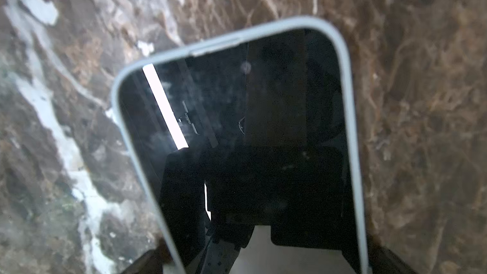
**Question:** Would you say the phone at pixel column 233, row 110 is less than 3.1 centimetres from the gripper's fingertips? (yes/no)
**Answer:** No.

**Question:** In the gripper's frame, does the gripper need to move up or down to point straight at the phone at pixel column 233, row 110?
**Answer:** Up.

